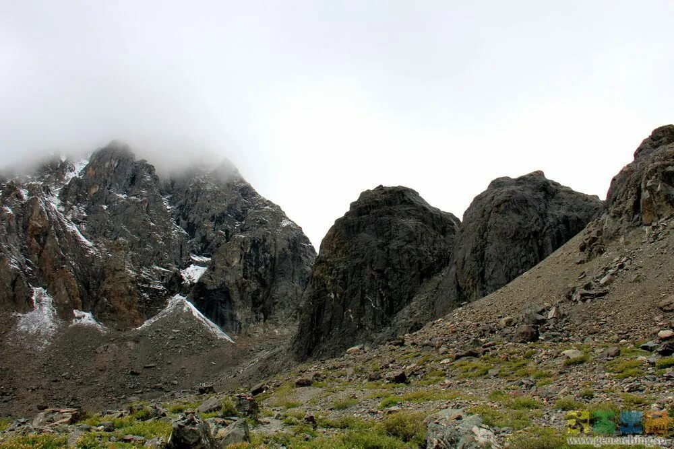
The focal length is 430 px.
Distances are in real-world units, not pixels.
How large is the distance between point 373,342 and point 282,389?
33.2 metres

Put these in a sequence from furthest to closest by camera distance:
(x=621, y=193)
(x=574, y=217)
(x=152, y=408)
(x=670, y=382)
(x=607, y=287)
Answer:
(x=574, y=217), (x=621, y=193), (x=607, y=287), (x=152, y=408), (x=670, y=382)

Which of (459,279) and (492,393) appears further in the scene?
(459,279)

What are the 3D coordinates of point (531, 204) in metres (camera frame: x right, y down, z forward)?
(30.60, -3.08, 68.25)

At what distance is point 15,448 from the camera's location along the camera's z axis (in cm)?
1274

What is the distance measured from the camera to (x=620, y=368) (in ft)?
60.5

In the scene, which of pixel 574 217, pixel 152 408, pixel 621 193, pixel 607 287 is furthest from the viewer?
pixel 574 217

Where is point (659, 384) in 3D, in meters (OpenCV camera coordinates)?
(11.67, 5.78, 15.70)

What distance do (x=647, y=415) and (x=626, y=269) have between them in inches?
928

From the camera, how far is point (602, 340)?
2481 centimetres

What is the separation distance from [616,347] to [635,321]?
5572 millimetres

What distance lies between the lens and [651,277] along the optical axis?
97.0ft

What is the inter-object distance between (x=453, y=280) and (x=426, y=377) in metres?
42.5

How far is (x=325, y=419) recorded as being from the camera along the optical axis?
2028 cm

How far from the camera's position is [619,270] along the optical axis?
107 ft

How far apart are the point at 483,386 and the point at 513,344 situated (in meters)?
7.07

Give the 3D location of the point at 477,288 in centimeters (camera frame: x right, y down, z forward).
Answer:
(2023, 922, 6244)

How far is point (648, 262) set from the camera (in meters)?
31.7

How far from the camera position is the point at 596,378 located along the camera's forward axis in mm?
18062

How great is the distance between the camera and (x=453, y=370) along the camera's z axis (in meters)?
27.0

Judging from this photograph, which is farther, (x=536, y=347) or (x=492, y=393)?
(x=536, y=347)

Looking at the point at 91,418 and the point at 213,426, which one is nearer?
the point at 213,426

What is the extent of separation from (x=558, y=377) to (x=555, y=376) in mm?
300
